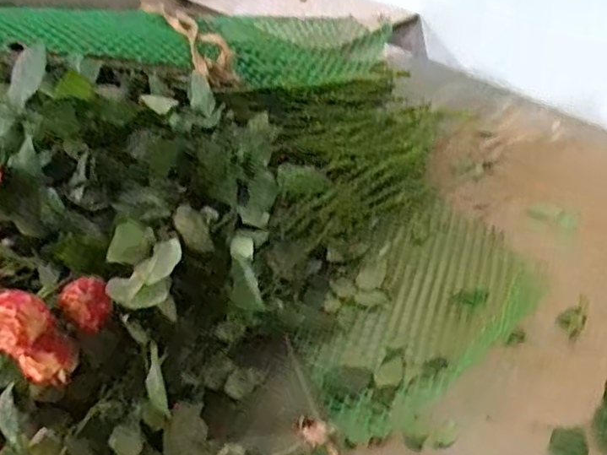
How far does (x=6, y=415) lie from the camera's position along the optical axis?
0.57 meters

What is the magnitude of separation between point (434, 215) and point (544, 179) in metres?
0.21

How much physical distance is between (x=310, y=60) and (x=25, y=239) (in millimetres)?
540

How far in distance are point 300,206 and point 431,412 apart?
1.002ft

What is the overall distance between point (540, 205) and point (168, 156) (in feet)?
1.84

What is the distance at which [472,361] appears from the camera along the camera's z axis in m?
0.76

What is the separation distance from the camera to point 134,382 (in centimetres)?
63.6

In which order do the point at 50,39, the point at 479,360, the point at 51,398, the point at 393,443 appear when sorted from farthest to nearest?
the point at 50,39 → the point at 479,360 → the point at 393,443 → the point at 51,398

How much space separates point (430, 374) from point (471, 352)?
6.4cm

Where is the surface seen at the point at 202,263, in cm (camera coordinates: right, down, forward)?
(-11.1, 4.0, 70.8)

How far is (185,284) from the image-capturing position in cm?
69.1

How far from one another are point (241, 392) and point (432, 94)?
27.56 inches

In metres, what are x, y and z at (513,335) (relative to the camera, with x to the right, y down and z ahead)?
(0.261, 0.134, 0.787)

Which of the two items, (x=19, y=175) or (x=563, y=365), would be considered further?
(x=563, y=365)

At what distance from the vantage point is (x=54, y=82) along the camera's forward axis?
76.4cm

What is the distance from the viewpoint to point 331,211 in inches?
35.63

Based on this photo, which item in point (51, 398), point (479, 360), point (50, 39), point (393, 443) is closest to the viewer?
point (51, 398)

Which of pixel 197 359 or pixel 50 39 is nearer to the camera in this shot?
pixel 197 359

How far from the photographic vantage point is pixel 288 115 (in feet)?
3.03

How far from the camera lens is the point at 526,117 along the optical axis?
1141 millimetres

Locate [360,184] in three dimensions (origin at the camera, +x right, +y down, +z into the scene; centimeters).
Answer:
(8.4, -6.4, 94.3)

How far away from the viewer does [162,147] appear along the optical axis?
0.76 meters

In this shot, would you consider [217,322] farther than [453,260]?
No
